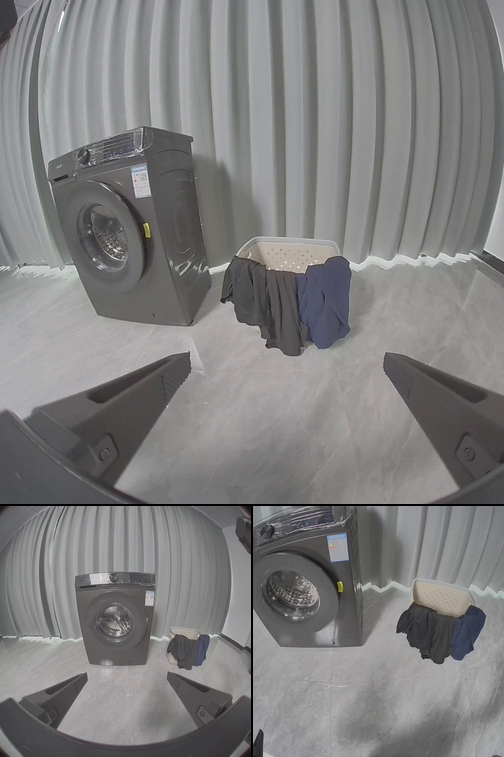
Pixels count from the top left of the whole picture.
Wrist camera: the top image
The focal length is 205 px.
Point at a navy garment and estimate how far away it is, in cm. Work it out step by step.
Pixel: (325, 301)
Opposite edges: (298, 305), (348, 301)
Size in pixels = sqrt((348 - 298)^2 + (305 - 301)^2) = 50 px
True size ≈ 17.3 cm
Depth = focal length * true size / size in pixels = 205 * 17.3 / 50 = 70.9 cm
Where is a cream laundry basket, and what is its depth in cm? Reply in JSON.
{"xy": [289, 253], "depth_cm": 93.4}
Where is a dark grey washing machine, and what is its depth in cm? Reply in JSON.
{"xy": [128, 226], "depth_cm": 62.7}
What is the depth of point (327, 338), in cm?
68.6
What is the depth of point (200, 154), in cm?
106.3
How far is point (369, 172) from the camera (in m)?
1.127
